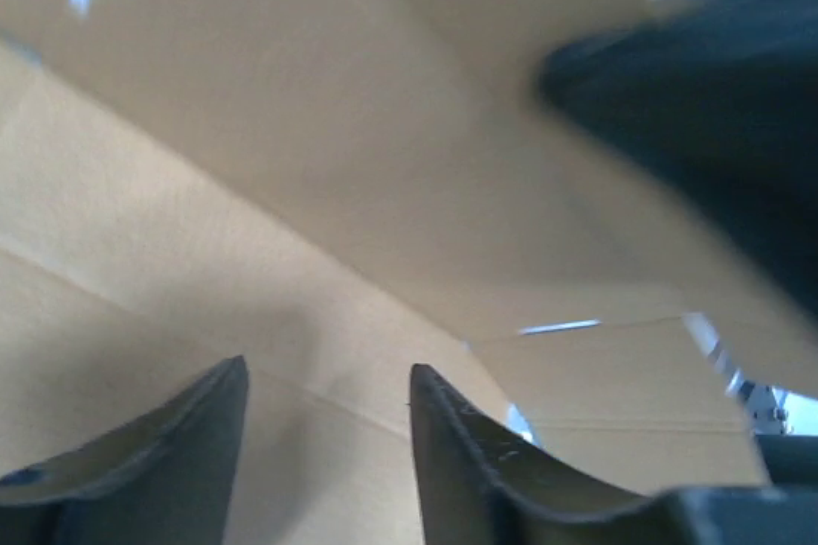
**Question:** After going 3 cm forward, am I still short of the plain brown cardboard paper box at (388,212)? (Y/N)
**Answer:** Y

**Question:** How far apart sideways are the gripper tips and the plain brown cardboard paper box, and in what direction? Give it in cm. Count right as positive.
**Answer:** +1.7

